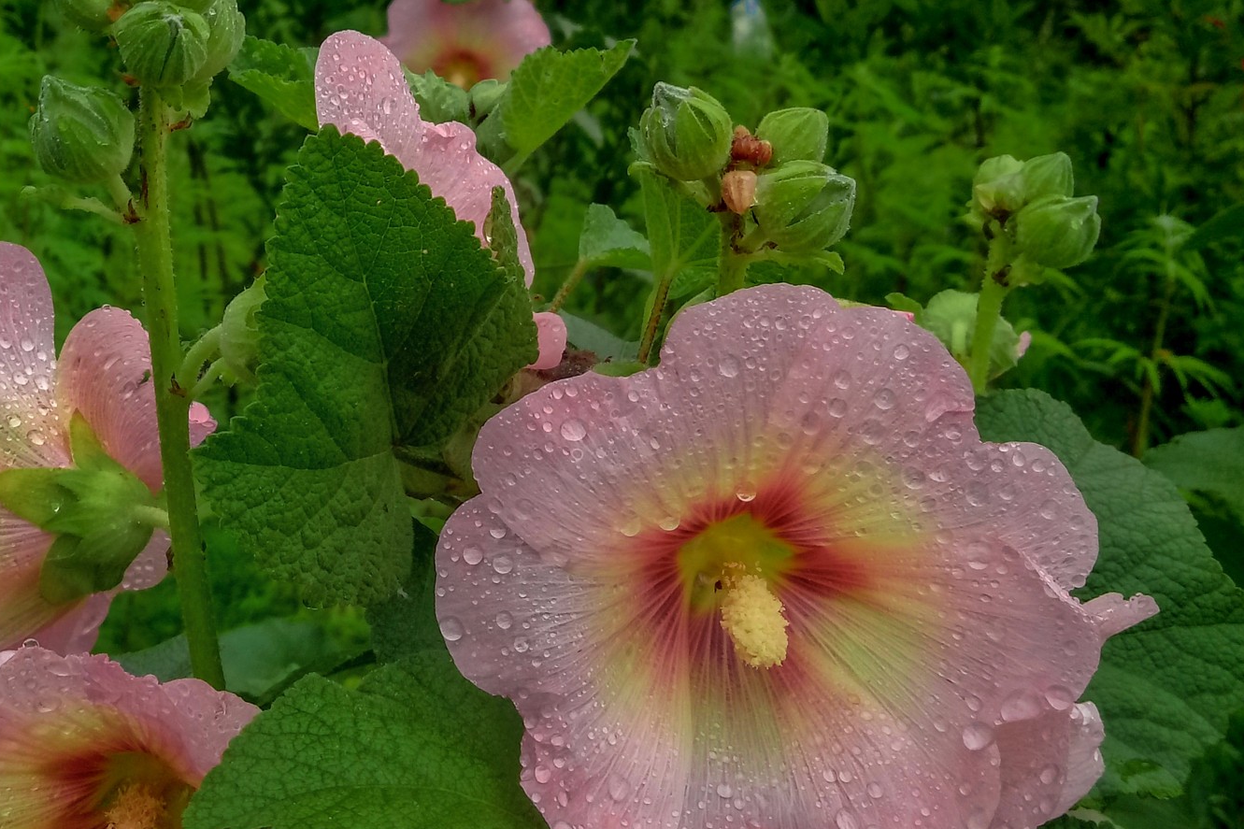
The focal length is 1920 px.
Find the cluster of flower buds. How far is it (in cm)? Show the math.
Position in the image: (747, 171)
Endpoints: (642, 117), (845, 224)
Apparent span = √((845 - 642)² + (224 - 117)²) = 229 px
True span ≈ 3.8 cm
Distance from the camera = focal length · true span / apparent span = 1920 · 3.8 / 229 = 31.9 cm
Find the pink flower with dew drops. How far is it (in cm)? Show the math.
Position in the image: (774, 605)
Endpoints: (443, 533), (1090, 672)
Apparent span = √((1090 - 443)² + (672 - 533)²) = 662 px
True span ≈ 9.7 cm
Distance from the camera = focal length · true span / apparent span = 1920 · 9.7 / 662 = 28.1 cm
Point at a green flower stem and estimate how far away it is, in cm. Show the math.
Position in the image: (171, 392)
Endpoints: (142, 90), (208, 683)
Apparent span = √((208 - 142)² + (683 - 90)²) = 597 px
True span ≈ 9.7 cm
Distance from the camera = focal length · true span / apparent span = 1920 · 9.7 / 597 = 31.2 cm
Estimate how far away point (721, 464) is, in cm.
29.1
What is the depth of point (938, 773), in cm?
27.7
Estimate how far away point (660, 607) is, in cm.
30.4
